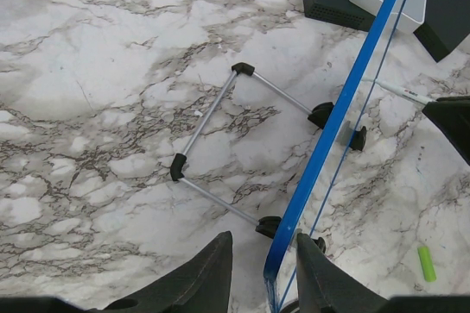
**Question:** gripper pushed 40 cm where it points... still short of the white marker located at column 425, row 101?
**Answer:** No

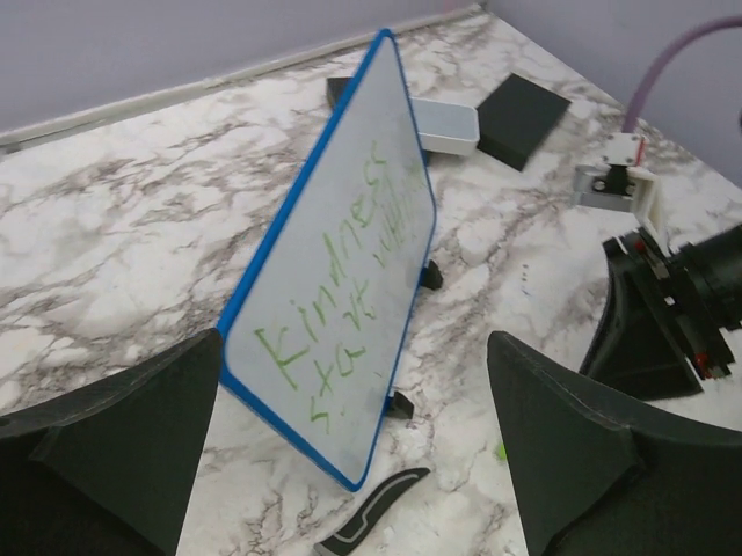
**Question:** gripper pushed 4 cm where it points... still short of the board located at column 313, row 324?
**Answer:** Yes

